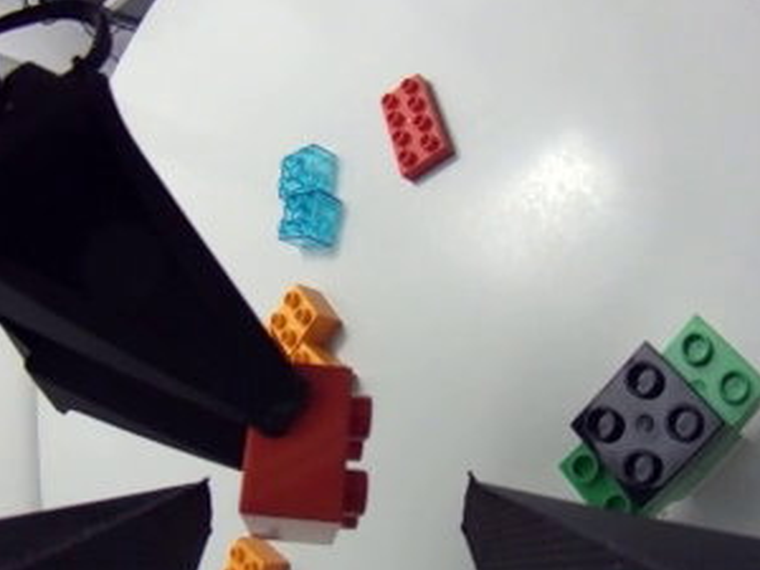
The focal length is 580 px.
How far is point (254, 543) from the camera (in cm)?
33.2
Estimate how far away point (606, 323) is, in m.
0.217
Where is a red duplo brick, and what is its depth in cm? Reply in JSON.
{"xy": [300, 485], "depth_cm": 10.3}
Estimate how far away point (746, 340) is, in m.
0.172
